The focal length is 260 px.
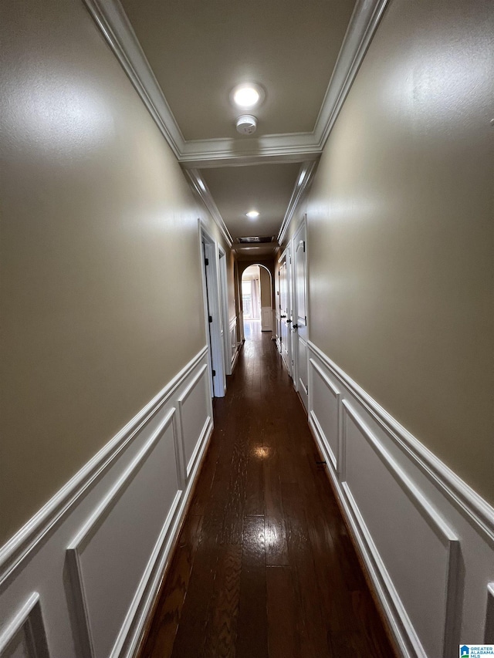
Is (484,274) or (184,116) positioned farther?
(184,116)

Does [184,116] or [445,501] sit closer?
[445,501]

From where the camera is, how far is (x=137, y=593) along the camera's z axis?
101 centimetres

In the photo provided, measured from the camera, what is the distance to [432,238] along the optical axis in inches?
27.8

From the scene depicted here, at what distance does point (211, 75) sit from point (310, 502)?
246 centimetres

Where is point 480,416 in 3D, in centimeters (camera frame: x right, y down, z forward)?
(52, 20, 58)

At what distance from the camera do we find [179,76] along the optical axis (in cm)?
128

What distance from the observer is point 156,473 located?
1.25 meters

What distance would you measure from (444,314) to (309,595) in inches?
52.3

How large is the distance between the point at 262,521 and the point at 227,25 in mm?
2422

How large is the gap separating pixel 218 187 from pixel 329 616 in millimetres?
3102

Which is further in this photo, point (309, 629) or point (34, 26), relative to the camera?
point (309, 629)

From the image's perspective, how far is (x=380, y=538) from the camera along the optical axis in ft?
3.59

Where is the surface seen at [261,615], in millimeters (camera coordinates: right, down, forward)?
(60, 1195, 1081)

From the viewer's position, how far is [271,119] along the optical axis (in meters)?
1.62

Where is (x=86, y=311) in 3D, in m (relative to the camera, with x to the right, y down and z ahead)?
(-0.49, -0.05, 0.80)

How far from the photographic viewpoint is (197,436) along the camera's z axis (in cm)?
205

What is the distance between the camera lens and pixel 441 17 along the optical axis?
0.64 m

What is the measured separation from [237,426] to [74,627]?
79.0 inches

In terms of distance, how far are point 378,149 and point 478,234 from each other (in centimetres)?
65

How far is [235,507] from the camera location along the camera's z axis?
1.64 m

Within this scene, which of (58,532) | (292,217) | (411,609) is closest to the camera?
(58,532)

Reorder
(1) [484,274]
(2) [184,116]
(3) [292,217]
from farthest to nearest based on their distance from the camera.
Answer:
(3) [292,217], (2) [184,116], (1) [484,274]
